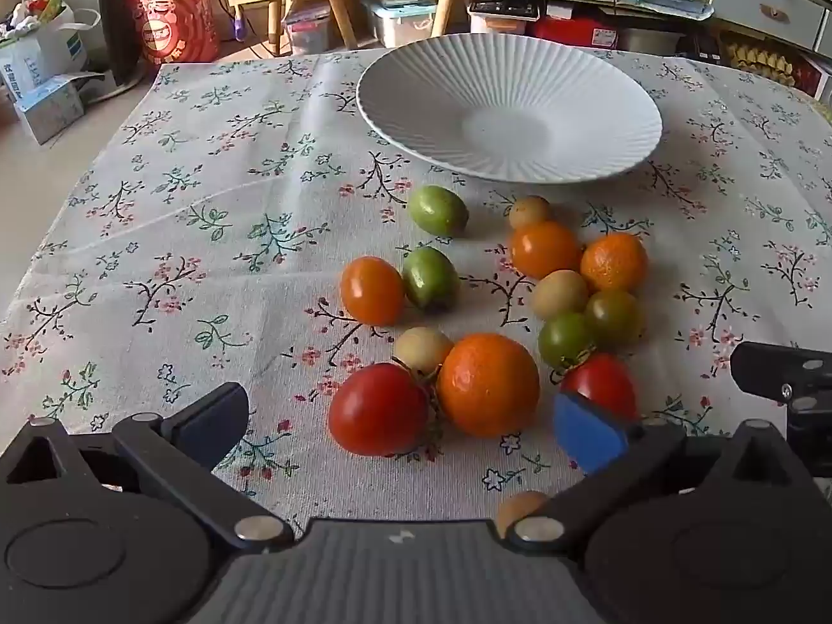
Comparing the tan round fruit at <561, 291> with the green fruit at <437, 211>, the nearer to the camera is the tan round fruit.
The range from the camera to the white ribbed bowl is 34.1 cm.
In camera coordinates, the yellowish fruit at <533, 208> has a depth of 25.0 cm.
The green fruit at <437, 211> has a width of 2.5 cm.
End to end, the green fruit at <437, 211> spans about 3.6 cm.
